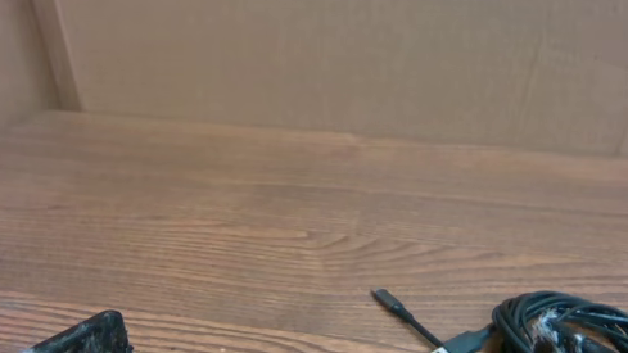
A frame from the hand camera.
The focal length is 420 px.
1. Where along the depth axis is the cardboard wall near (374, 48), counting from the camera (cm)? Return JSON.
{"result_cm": 56.5}
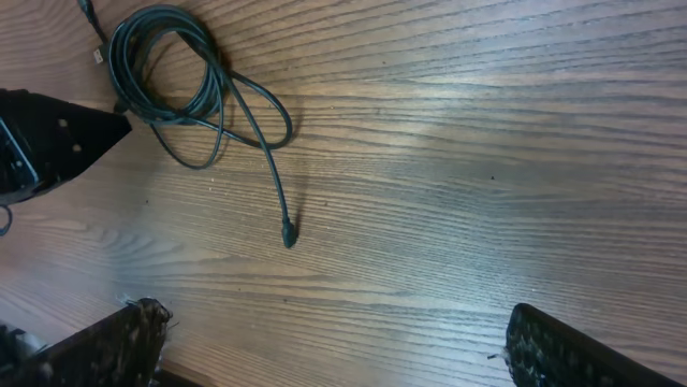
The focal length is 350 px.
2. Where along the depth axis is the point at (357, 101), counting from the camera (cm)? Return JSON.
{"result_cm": 25.3}
